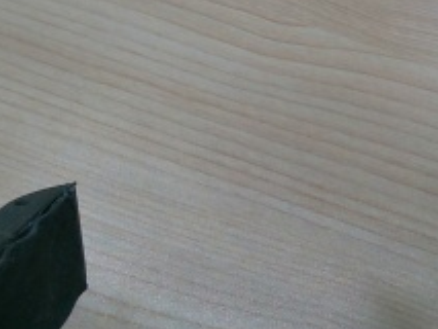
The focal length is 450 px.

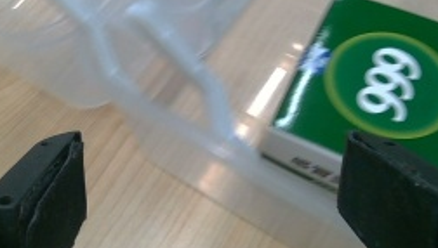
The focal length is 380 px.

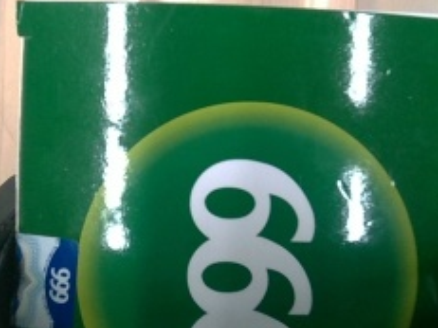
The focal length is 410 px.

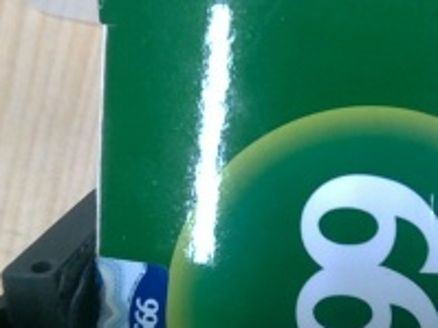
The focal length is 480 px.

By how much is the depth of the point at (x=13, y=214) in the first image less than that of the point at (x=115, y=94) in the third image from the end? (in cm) 8.6 centimetres
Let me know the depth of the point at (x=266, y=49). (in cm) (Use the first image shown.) around 16.4 centimetres
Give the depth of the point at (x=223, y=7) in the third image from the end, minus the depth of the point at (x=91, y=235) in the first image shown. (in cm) 17.8 centimetres
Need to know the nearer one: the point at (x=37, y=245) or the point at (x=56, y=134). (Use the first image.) the point at (x=37, y=245)
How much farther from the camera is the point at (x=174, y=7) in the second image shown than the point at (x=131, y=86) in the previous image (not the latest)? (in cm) 23.5 centimetres
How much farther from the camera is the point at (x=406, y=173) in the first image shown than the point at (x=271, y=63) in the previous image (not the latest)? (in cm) 6.8 centimetres
